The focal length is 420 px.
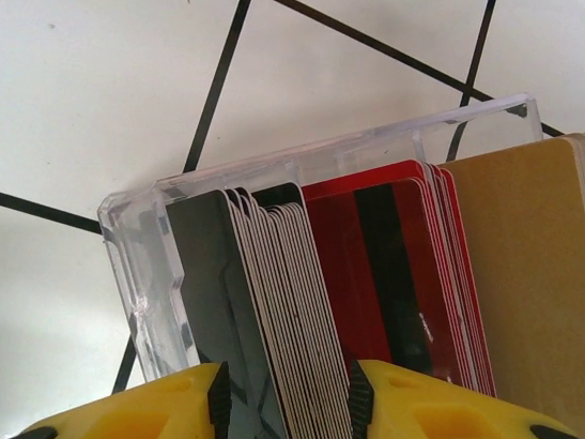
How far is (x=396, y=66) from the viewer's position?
17.2cm

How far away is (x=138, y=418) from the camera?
0.069 metres

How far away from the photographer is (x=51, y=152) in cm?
13.3

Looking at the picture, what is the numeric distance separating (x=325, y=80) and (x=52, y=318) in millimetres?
127

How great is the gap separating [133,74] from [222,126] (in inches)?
1.35

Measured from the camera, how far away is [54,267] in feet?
0.436

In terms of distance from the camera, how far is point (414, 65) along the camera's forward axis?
17.5 centimetres

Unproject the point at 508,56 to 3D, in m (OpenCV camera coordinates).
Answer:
(0.096, -0.072, 0.190)

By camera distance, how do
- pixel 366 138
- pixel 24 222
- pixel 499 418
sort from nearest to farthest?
pixel 499 418
pixel 24 222
pixel 366 138

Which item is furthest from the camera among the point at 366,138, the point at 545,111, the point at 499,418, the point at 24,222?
the point at 545,111

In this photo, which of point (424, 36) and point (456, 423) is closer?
point (456, 423)

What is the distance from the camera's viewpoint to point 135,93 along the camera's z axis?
141mm

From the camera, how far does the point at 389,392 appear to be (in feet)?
0.241

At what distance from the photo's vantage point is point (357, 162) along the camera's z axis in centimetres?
16.5

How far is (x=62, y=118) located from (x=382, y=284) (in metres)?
0.112

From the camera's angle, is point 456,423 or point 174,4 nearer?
point 456,423

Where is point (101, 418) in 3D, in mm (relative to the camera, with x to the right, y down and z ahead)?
(-31, 32, 66)

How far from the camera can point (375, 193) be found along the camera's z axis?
0.097m

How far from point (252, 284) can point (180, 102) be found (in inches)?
3.50

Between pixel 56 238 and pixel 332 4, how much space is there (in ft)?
0.429

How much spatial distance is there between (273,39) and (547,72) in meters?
0.131

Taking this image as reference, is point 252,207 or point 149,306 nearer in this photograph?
point 252,207

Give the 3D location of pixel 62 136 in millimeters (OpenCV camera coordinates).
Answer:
(-74, -27, 134)
